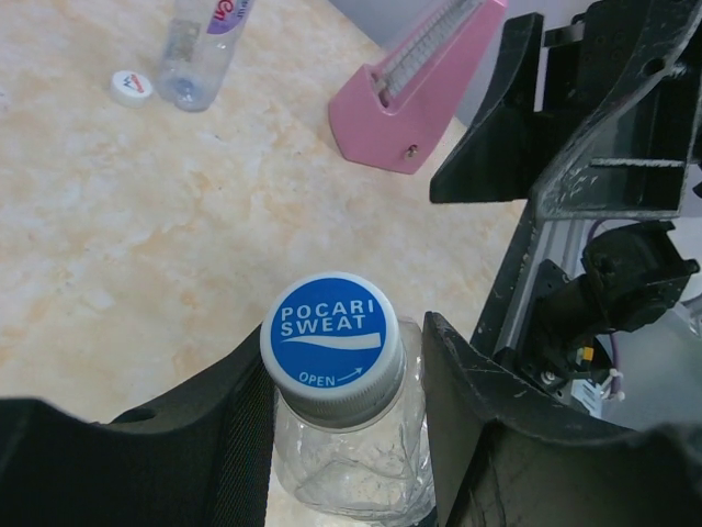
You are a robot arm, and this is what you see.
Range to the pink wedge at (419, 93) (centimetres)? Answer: 46.5
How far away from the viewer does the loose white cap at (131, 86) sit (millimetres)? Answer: 392
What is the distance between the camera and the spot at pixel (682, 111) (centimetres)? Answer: 20.1
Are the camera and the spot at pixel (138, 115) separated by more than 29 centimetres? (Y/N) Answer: Y
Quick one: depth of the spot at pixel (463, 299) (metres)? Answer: 0.488
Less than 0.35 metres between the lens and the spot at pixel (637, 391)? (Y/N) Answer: N
